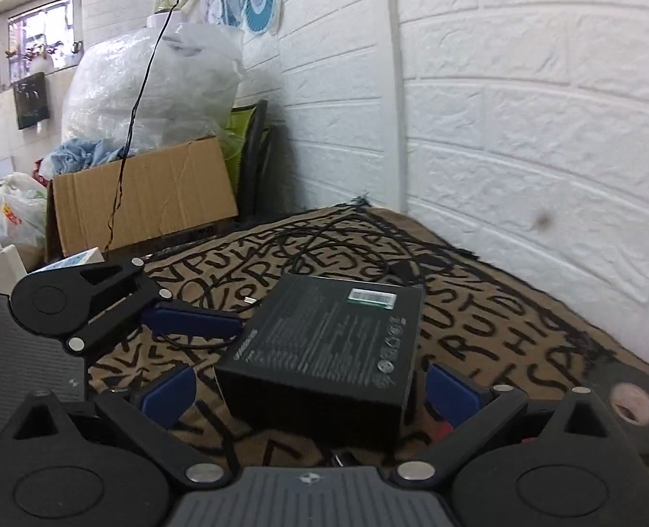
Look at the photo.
does the camera sit more than 340 millimetres from the patterned cloth at column 499, row 312
A: Yes B: No
=> B
Distance from camera to point column 155, row 232 minus distance to point column 378, row 258: what is it?
A: 178 millimetres B: 840 millimetres C: 1823 millimetres D: 387 millimetres
=> A
Need to know if point column 413, row 94 is further from the camera than point column 28, row 363.
A: Yes B: No
=> A
How far from the camera would you say point column 512, row 106 is?
A: 52 millimetres B: 499 millimetres C: 110 millimetres D: 235 millimetres
=> D
Any idea how far the patterned cloth at column 499, row 312 is from point column 155, row 232?
A: 486 millimetres B: 1796 millimetres C: 934 millimetres D: 253 millimetres
=> A
100 millimetres — is point column 512, row 358 closer than that to the camera?
A: No B: Yes
=> A
Compute the depth of point column 236, row 287 in camera coordinates.
A: 1230 millimetres B: 609 millimetres C: 302 millimetres D: 2482 millimetres
=> C
Point column 236, row 287 to point column 413, row 94, how far?
A: 167 millimetres B: 398 millimetres C: 258 millimetres D: 614 millimetres
=> C
